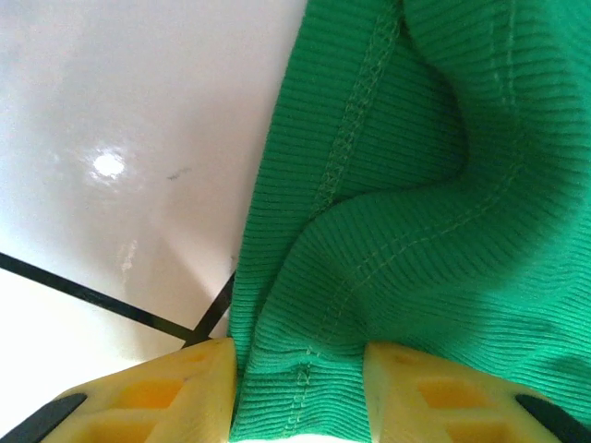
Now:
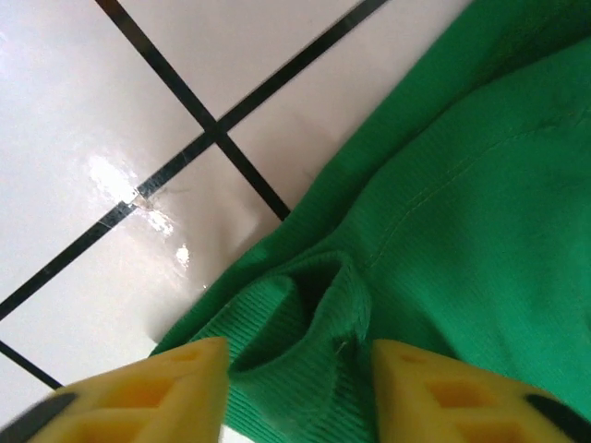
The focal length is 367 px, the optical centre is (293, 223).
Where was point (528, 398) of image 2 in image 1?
on the gripper
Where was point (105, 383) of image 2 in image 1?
on the gripper
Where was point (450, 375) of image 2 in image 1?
on the gripper
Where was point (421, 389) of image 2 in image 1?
on the gripper
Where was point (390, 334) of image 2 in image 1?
on the gripper
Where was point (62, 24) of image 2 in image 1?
out of view
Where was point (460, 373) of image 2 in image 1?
on the gripper
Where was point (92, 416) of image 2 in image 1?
on the gripper
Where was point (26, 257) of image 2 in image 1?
out of view
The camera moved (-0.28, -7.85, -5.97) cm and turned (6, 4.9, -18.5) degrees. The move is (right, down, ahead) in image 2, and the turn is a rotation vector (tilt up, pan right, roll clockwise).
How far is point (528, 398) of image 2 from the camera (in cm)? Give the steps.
Same point in image 1: it moves with the camera, so can't triangulate
Depth by eye ≈ 6.3 cm
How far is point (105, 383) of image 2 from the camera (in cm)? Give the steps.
Same point in image 1: it moves with the camera, so can't triangulate
Depth by eye ≈ 6.8 cm
